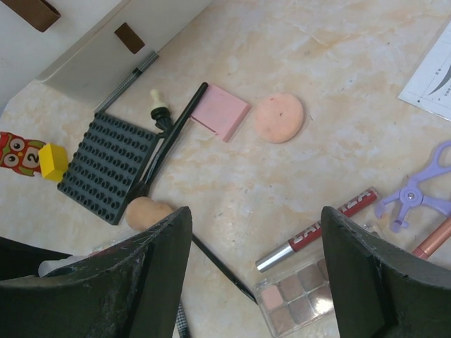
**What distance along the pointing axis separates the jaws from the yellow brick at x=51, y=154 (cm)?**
21.9 cm

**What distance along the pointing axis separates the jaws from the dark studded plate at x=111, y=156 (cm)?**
19.8 cm

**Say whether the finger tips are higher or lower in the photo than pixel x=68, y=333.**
higher

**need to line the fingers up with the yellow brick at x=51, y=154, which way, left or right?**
left

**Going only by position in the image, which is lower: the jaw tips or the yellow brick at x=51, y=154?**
the jaw tips

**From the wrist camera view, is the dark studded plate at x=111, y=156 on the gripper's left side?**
yes

